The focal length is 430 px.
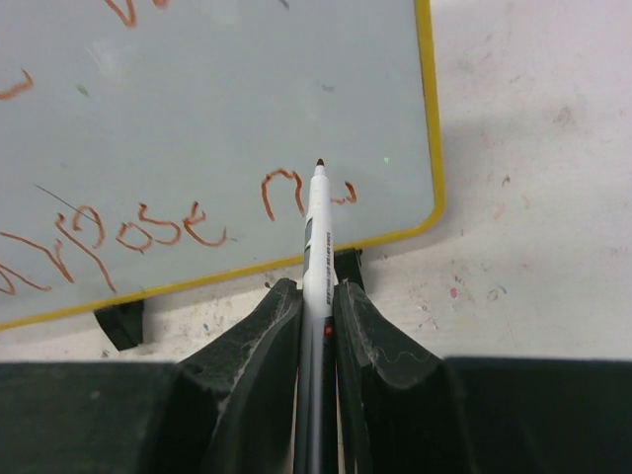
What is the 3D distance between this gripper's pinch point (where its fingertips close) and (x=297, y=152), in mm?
76

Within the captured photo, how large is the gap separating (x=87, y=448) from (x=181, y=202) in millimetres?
198

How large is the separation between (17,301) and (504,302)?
0.943 feet

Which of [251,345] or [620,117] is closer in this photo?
[251,345]

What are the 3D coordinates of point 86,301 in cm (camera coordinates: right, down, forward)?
(-13.9, 3.9, 26.1)

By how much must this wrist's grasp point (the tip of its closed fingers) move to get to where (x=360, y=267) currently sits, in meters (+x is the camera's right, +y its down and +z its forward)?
(0.025, -0.001, 0.097)

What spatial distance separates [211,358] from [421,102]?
14.4cm

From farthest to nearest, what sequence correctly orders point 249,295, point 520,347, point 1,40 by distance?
point 249,295
point 520,347
point 1,40

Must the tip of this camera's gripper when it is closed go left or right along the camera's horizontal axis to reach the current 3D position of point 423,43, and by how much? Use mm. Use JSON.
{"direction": "right", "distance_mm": 42}

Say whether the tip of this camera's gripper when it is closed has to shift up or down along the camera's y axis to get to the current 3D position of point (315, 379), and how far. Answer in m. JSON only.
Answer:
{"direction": "down", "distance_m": 0.018}

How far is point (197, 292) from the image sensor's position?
27.6 centimetres

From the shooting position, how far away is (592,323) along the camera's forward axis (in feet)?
0.70

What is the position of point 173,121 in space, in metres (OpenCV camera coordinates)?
(-0.063, -0.051, 0.190)

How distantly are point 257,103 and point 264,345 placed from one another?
127 mm

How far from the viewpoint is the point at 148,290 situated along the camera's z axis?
0.830 feet

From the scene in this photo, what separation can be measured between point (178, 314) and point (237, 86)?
0.16 meters

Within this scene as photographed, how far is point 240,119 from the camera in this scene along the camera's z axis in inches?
7.43

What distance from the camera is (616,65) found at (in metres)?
0.26

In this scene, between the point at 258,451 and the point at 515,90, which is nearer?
the point at 258,451

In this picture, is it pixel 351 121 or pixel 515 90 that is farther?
pixel 515 90

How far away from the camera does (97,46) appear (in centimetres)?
17.0

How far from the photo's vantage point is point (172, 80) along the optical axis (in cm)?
17.9

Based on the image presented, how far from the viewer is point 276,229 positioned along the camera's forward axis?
228 millimetres

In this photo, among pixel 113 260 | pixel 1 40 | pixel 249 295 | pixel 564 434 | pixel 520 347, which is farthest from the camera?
pixel 249 295

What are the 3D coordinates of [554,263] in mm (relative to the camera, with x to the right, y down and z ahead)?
(129, 14, 228)

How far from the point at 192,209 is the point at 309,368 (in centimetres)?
13.4

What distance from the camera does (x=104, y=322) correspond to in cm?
25.7
